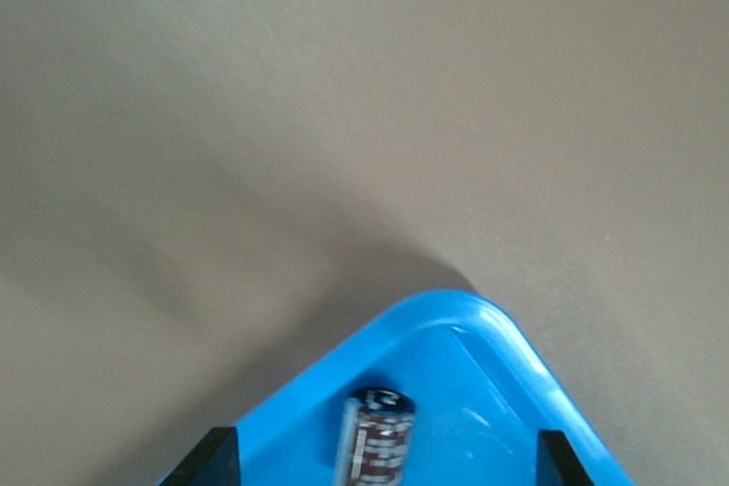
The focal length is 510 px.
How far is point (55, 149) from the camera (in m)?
0.200
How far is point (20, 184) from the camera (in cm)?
20.1
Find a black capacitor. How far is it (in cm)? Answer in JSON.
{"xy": [374, 447], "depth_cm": 20.4}
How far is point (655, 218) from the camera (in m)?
0.231
